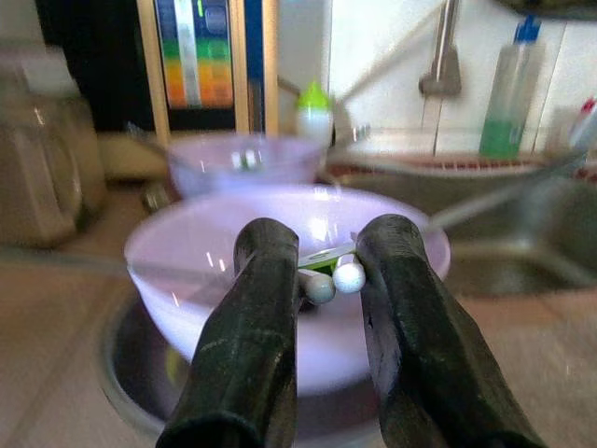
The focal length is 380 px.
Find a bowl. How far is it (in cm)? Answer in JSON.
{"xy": [198, 173], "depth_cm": 29.3}
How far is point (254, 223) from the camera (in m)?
0.105
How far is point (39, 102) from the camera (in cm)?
27.0
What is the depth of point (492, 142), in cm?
61.1
